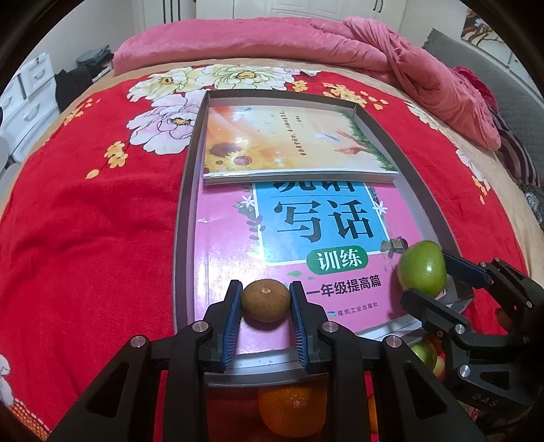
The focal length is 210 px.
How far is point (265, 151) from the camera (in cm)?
18.7
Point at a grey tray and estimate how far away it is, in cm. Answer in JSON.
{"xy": [185, 203], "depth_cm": 13.4}
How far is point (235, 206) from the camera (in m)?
0.16
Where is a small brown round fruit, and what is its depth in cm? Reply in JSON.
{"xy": [264, 300], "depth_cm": 10.4}
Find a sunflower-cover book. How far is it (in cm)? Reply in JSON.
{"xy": [292, 139], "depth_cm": 20.5}
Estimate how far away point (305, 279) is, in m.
0.14
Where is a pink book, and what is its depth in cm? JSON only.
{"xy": [305, 238], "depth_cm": 15.4}
